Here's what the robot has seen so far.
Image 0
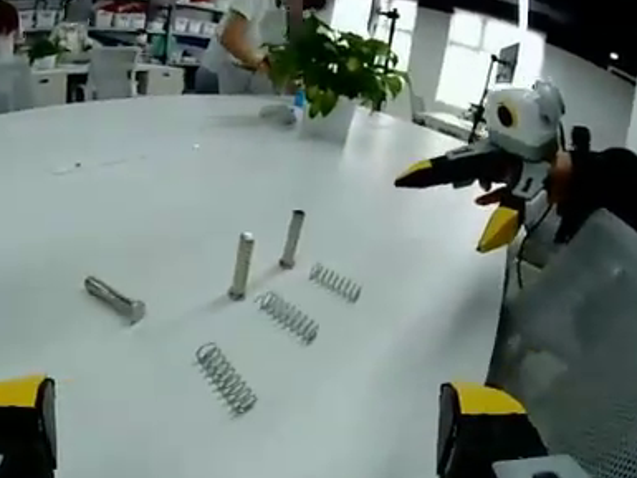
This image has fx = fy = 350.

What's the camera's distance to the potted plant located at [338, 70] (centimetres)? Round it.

Roughly 80 centimeters.

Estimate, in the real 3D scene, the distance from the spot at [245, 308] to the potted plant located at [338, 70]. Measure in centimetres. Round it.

Best guess: 71 centimeters.

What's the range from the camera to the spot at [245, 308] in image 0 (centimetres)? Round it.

The camera is 28 centimeters from the spot at [245, 308] in image 0.

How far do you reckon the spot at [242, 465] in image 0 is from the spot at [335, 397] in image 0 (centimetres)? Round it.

Approximately 8 centimeters.

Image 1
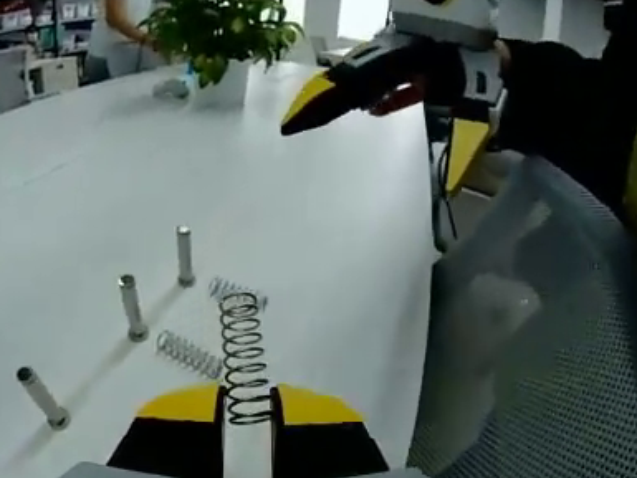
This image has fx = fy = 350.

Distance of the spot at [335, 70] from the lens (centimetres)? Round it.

Looks like 23 centimeters.

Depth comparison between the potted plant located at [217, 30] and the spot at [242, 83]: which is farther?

The spot at [242, 83] is more distant.

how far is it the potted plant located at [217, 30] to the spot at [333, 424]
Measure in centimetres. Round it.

82 centimeters

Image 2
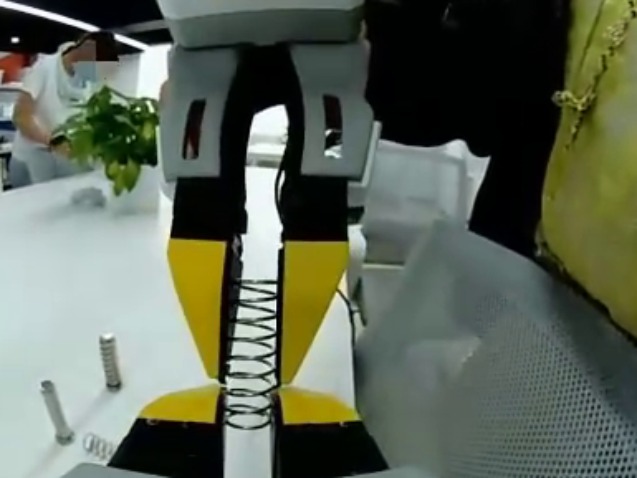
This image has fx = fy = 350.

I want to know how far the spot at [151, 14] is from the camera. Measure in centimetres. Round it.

Roughly 376 centimeters from the viewpoint.

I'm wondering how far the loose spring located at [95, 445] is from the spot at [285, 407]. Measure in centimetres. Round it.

Close to 21 centimeters.

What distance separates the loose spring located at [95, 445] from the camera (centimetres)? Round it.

I'd estimate 19 centimeters.

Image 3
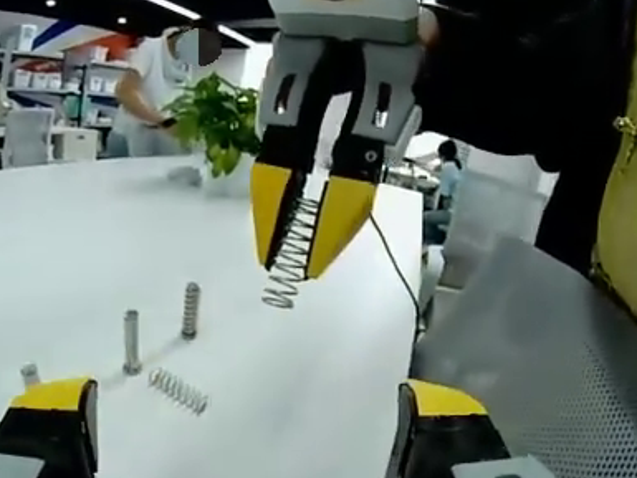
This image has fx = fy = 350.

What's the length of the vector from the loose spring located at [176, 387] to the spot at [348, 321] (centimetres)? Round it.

Estimated: 23 centimeters.

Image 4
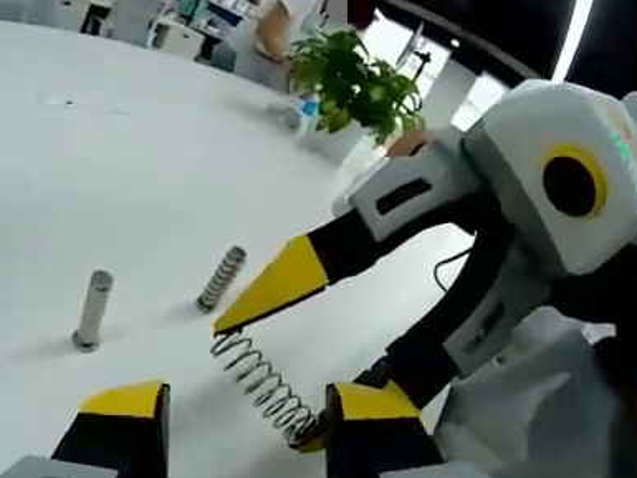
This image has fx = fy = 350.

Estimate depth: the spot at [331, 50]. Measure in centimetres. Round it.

78 centimeters, roughly.

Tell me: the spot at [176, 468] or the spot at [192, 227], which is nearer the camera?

The spot at [176, 468], I think.

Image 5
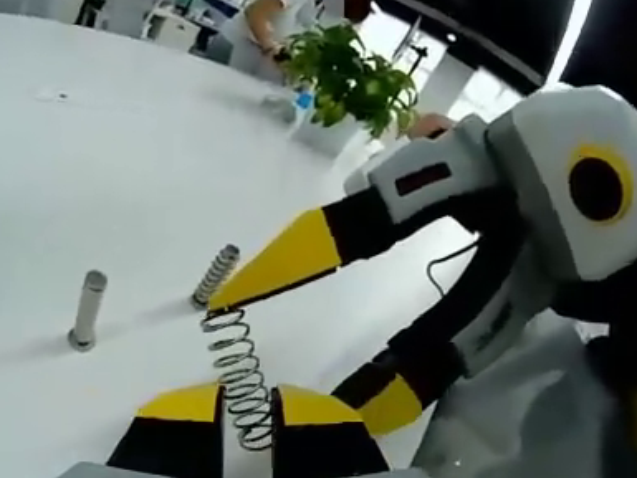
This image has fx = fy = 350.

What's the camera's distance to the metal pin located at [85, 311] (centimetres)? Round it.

The depth is 15 centimeters.

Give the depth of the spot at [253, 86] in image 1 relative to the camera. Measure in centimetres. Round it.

Roughly 110 centimeters.

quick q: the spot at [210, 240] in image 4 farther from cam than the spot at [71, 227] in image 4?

yep

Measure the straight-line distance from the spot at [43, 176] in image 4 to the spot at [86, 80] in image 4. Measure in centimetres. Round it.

About 36 centimeters apart.

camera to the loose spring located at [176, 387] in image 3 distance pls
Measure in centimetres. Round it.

I'd say 25 centimeters.

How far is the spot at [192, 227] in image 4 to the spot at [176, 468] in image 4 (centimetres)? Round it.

It comes to 23 centimeters.

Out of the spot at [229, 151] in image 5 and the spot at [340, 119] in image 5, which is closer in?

That would be the spot at [229, 151] in image 5.

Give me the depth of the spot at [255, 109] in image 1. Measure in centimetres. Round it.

It's 83 centimeters away.

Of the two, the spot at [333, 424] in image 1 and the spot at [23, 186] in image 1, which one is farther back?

Looks like the spot at [23, 186] in image 1.

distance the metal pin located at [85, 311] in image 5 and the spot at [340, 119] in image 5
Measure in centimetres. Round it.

My estimate is 78 centimeters.

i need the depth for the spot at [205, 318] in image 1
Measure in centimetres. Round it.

Roughly 27 centimeters.

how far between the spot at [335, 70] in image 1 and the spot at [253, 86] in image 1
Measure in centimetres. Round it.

That's roughly 98 centimeters.

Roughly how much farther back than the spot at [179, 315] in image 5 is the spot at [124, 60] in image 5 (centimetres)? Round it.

The spot at [124, 60] in image 5 is 41 centimeters farther back.

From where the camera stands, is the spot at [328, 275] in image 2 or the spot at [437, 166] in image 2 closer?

Going with the spot at [328, 275] in image 2.

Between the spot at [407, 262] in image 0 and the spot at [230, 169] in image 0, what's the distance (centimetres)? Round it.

Around 32 centimeters.

